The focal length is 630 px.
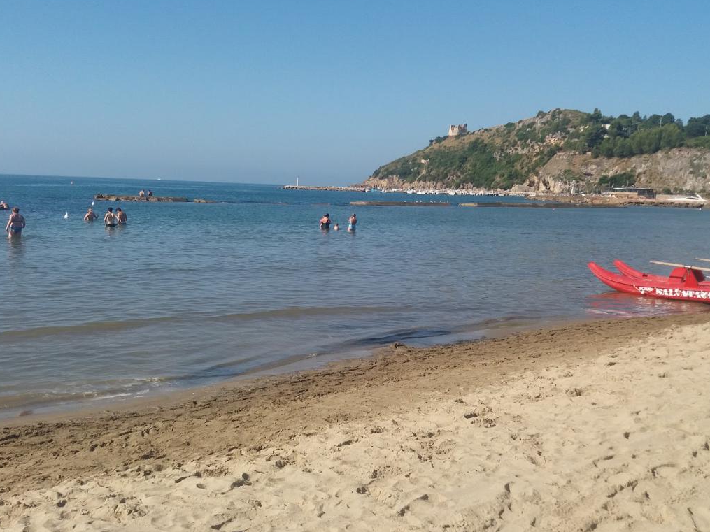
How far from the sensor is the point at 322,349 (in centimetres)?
1112

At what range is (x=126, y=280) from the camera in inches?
697

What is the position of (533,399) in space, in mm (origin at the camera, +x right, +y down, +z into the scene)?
(1974, 1479, 6952)

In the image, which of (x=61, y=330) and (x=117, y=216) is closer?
(x=61, y=330)

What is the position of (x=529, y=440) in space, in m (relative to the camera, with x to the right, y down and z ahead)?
(1.57, 1.56, 5.63)

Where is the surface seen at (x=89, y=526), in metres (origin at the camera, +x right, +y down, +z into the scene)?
(-1.83, 1.80, 4.35)

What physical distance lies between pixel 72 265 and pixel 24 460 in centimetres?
1589

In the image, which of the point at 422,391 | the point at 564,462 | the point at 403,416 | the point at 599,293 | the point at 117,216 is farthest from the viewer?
the point at 117,216

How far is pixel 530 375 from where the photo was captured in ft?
27.1

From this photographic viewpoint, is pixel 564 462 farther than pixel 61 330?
No

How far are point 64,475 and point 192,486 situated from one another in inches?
53.1

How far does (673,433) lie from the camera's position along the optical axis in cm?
555

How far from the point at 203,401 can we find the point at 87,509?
339 cm

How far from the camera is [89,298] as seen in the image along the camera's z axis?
14785 mm

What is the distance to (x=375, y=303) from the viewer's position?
50.9 ft

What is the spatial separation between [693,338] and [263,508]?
26.6ft

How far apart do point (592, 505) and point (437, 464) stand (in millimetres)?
1245

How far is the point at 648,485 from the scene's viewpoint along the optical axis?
4646mm

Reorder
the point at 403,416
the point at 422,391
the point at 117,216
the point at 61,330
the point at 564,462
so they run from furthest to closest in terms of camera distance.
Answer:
the point at 117,216, the point at 61,330, the point at 422,391, the point at 403,416, the point at 564,462

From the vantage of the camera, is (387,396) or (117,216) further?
(117,216)

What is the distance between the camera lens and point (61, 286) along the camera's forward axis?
16292 mm

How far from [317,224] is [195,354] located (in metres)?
40.5

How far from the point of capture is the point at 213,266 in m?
21.7
